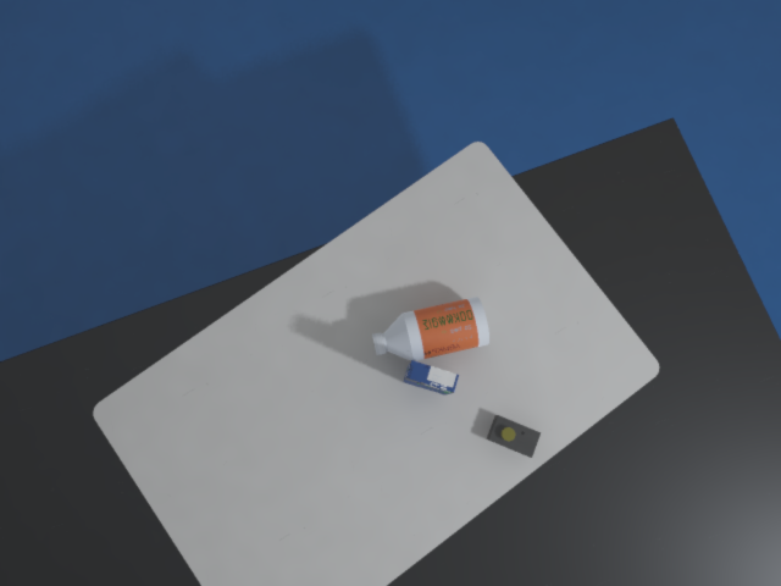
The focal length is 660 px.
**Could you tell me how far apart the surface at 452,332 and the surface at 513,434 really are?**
16.3cm

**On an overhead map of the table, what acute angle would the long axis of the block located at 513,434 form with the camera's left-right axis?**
22°

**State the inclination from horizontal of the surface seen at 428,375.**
0°

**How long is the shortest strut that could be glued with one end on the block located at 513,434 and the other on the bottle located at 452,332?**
9.7cm

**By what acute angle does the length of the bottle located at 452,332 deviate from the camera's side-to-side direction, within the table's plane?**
13°

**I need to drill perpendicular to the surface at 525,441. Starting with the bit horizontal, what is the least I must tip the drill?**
89°

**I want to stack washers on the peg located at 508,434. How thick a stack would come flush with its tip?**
0.8cm

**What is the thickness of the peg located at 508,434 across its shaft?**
1.8cm

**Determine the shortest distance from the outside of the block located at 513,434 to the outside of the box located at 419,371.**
7.6cm

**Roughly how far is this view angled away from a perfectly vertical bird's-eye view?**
10°

